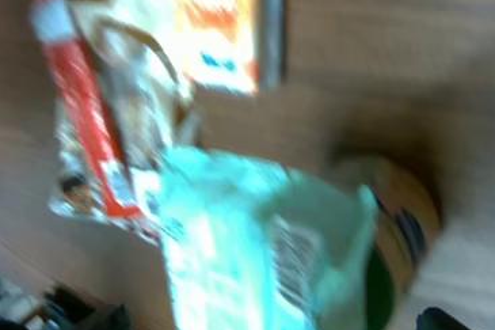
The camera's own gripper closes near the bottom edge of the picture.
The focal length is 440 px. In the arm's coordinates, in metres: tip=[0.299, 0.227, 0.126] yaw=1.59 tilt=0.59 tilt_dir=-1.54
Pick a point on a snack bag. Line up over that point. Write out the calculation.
Snack bag: pixel (267, 236)
Going straight down, the gripper lands at: (347, 249)
Gap right in the image ≈ -0.020 m
Gap up in the image ≈ 0.001 m
Image right, in the arm's axes = (cos(yaw), sin(yaw)) = (cos(1.59), sin(1.59)) = (-0.019, 1.000)
Image up, in the arm's axes = (-sin(yaw), cos(yaw)) = (-1.000, -0.019)
Move = gap right * image right + gap up * image up = -0.020 * (-0.019, 1.000) + 0.001 * (-1.000, -0.019) = (-0.001, -0.020) m
Target = tip + move = (0.299, 0.227) + (-0.001, -0.020) = (0.298, 0.207) m
Length of the move = sqrt((-0.001)^2 + (-0.020)^2) = 0.02002 m
Lined up already (within 0.02 m)? 0.02002 >= 0.02, so no
